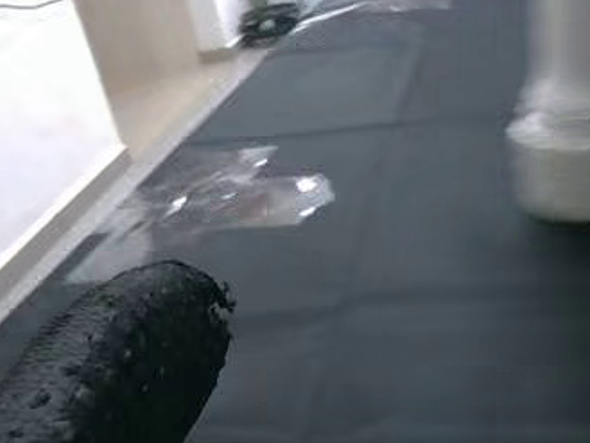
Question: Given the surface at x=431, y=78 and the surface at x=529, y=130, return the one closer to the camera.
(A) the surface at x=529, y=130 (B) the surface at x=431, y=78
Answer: (A) the surface at x=529, y=130

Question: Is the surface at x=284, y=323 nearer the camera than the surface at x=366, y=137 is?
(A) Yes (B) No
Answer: (A) Yes

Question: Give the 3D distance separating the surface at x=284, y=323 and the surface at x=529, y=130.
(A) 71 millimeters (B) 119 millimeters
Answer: (B) 119 millimeters

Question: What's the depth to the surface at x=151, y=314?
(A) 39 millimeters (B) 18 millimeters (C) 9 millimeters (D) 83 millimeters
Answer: (D) 83 millimeters

